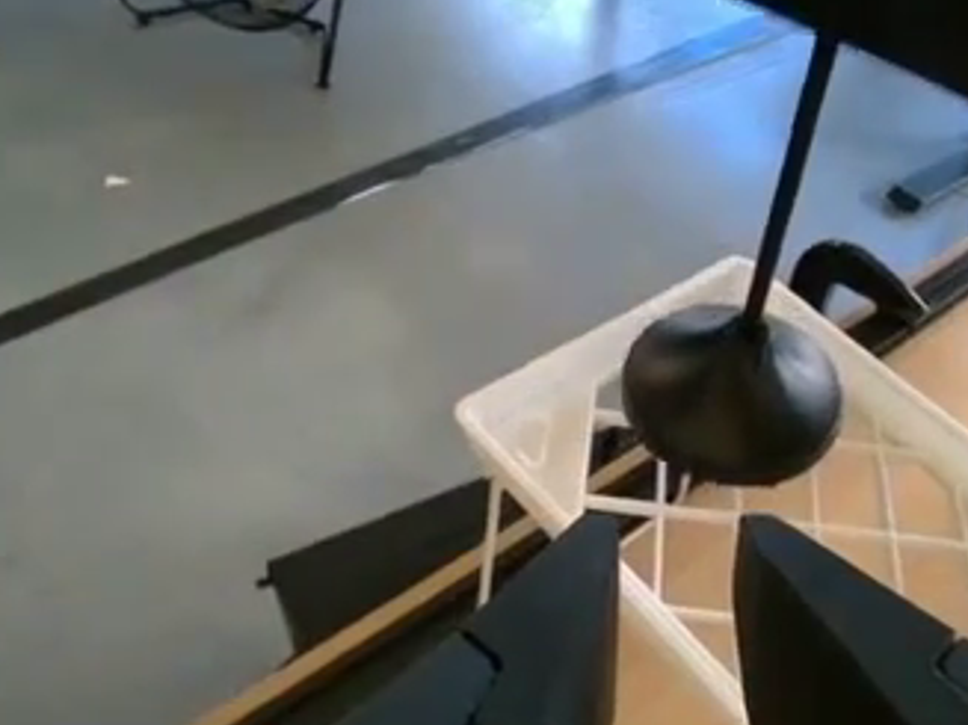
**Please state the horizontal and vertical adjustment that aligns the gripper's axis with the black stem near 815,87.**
4.3 cm right, then 4.5 cm up

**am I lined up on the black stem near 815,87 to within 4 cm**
no

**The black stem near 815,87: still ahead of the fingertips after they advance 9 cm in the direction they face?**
yes

